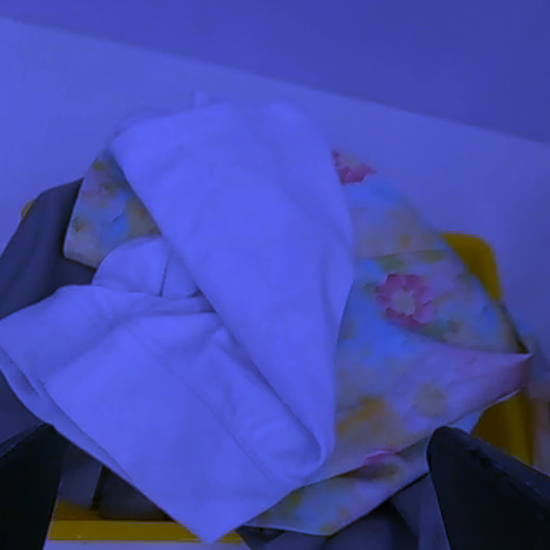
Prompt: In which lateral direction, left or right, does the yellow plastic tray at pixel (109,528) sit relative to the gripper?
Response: left

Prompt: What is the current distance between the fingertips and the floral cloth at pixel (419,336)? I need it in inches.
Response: 11

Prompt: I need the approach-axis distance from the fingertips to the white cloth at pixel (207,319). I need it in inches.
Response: 8

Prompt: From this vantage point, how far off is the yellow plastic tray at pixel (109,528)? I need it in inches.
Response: 15

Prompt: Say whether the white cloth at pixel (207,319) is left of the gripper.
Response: yes

